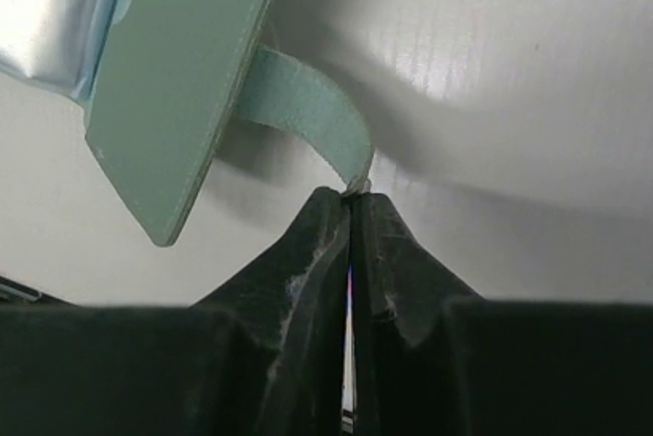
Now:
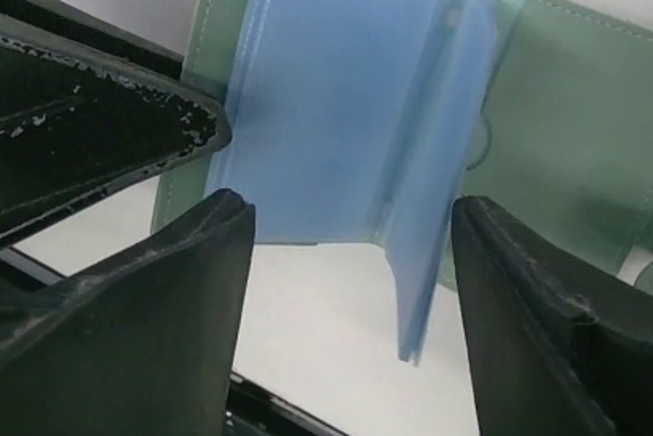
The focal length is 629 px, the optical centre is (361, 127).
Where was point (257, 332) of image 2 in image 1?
[8, 228]
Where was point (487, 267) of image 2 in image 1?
on the gripper
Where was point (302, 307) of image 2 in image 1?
[35, 187]
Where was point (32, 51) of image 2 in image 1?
out of view
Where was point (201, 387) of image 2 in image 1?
on the gripper
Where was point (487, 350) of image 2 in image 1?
on the gripper
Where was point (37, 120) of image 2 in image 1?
out of view
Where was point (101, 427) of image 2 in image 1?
on the gripper
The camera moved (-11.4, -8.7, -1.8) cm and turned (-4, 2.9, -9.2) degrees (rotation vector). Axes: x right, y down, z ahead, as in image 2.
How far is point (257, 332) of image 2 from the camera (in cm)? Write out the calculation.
Match in image 1: (8, 228)
Lens distortion: small
With the camera's turn undone = (8, 228) rotated by (4, -2.9, 9.2) degrees = (-41, 124)
Disparity in x = -41 − 257 = -298 px
Pixels from centre = -41 − 361 = -402 px
Depth = (focal length × move right − pixels from centre × move ahead) / disparity = (629 × (-11.4) − (-402) × (-1.8)) / (-298) = (-7170.6 − 723.6) / (-298) = -7894.2 / (-298) = 26.5 cm
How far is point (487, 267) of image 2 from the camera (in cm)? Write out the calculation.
Match in image 1: it moves with the camera, so can't triangulate
Depth ≈ 11.3 cm
